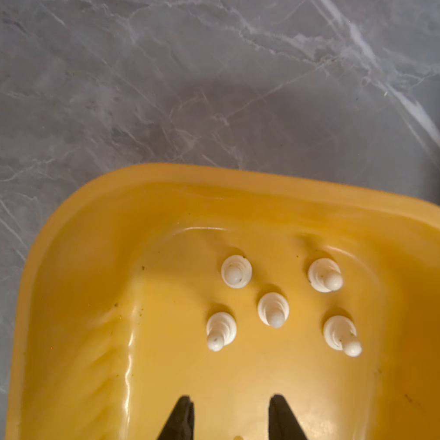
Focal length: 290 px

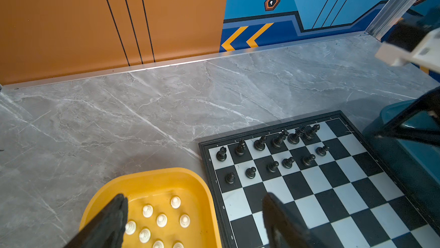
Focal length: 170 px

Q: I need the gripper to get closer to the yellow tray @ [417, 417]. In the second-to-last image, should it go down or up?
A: Down.
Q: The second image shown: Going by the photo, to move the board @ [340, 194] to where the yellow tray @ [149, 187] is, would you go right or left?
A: Left.
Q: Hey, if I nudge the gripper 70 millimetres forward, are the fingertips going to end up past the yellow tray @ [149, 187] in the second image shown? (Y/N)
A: N.
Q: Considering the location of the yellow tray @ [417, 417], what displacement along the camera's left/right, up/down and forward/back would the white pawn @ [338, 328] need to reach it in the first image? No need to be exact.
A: 27 millimetres right; 31 millimetres down; 17 millimetres back.
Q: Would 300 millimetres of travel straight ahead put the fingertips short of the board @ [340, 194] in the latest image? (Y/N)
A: N.
